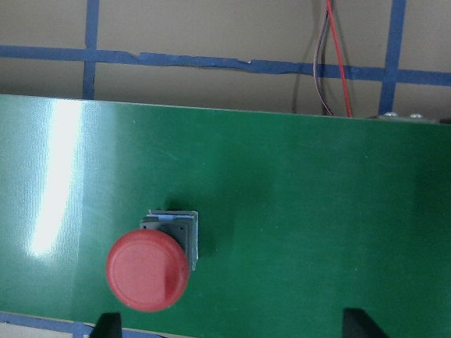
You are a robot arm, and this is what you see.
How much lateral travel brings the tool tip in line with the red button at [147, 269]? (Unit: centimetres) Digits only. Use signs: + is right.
-3.7
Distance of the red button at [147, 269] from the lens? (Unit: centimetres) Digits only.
16.6
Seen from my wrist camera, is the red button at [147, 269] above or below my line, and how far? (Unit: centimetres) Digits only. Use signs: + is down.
-1.9
